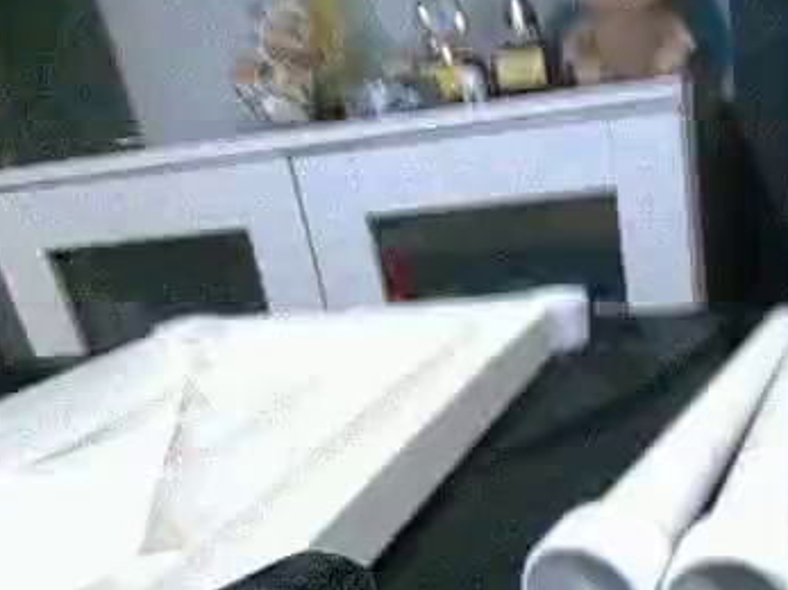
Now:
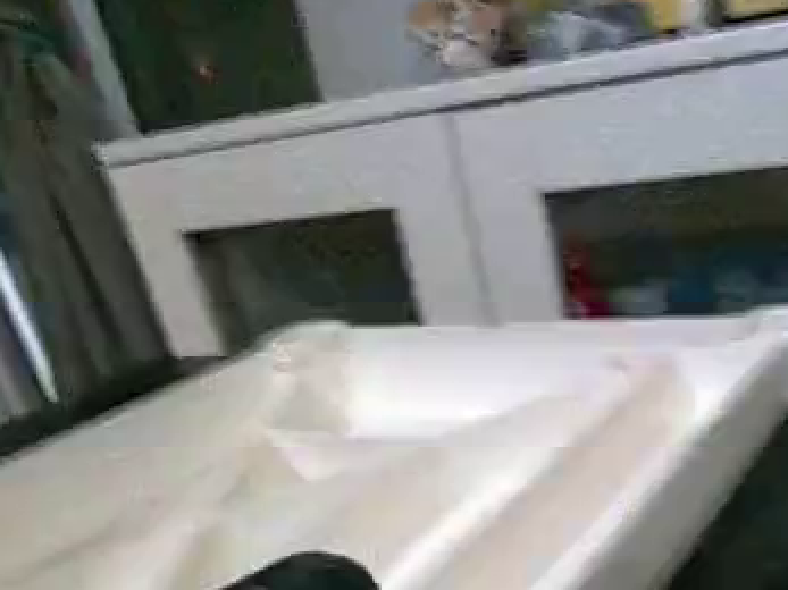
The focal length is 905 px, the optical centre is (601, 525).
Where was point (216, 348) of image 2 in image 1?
[77, 350]
